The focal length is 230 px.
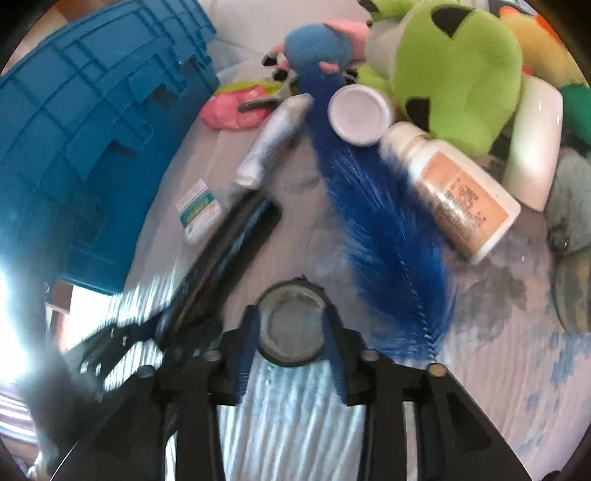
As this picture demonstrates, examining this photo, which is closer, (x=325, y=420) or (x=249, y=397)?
(x=325, y=420)

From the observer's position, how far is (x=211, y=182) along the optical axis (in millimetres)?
243

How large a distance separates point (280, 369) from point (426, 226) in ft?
0.43

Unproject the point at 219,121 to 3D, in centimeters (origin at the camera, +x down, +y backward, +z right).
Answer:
(-18.7, -27.7, -10.4)

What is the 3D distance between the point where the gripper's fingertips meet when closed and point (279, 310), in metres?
0.03

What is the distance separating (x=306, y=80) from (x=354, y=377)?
0.29 metres

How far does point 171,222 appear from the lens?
243 millimetres

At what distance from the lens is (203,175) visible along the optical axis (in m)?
0.26

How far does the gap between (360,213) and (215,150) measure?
227 mm

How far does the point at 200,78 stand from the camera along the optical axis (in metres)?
0.31

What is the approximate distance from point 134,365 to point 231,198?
21.0 cm

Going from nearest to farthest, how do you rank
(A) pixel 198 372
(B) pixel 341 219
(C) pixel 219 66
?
(A) pixel 198 372 < (B) pixel 341 219 < (C) pixel 219 66

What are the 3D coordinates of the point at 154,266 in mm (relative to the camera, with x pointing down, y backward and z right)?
(16, -223, -154)

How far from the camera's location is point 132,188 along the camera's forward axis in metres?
0.23

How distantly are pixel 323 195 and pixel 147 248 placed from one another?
217mm

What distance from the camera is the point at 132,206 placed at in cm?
23.3

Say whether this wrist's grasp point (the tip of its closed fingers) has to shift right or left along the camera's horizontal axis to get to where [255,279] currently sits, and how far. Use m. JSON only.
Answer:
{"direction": "left", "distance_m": 0.029}

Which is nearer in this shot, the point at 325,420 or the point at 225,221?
the point at 325,420

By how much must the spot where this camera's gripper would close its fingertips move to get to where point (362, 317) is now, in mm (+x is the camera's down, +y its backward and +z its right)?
(5, -6, 44)

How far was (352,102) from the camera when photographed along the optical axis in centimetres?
13.5

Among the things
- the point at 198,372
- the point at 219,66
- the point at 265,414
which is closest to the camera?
the point at 198,372

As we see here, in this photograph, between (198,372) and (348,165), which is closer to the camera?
(198,372)

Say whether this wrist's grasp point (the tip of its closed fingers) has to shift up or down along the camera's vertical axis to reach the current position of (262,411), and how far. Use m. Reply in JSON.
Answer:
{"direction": "down", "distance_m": 0.074}

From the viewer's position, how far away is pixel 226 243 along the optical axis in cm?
16.1

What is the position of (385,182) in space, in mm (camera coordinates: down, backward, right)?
(-45, -134, 61)

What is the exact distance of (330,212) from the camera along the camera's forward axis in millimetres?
175

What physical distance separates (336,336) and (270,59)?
0.39m
